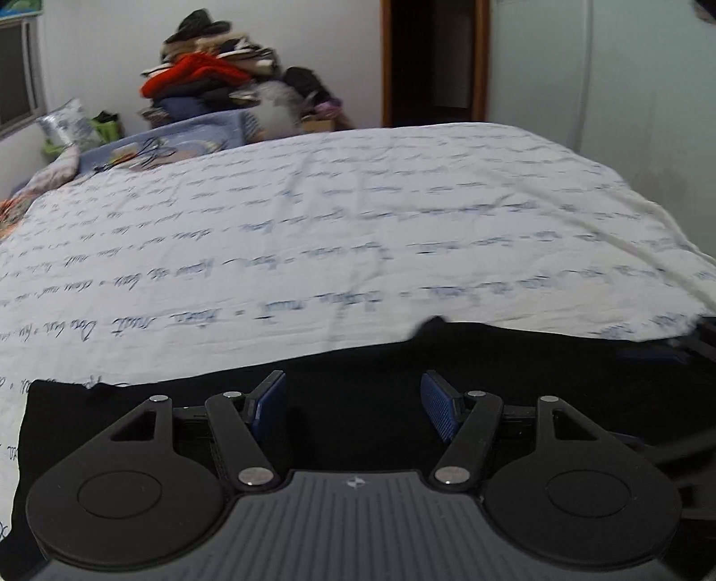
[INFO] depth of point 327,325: 8.9 in
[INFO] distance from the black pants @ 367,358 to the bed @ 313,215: 8.1 in
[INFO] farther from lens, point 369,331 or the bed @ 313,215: the bed @ 313,215
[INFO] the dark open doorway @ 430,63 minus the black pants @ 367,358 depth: 113.2 in
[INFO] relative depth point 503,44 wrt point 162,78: -17.1 in
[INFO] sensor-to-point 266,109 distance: 73.8 in
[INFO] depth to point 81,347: 8.2 in
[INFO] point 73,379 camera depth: 7.3 in
